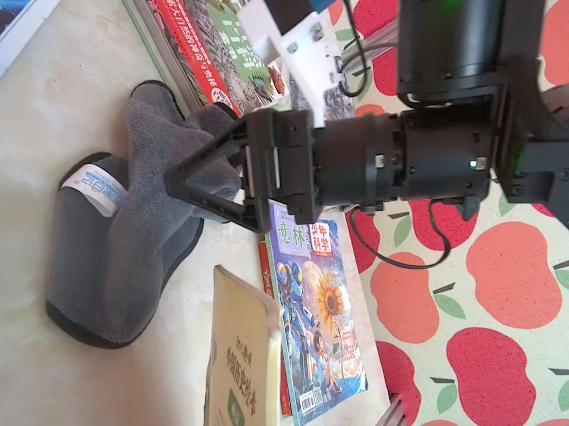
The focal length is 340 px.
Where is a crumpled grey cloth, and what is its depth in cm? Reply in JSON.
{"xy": [118, 255], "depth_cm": 25.8}
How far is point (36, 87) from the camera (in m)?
0.258
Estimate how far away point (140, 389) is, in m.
0.266
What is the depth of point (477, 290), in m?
0.667
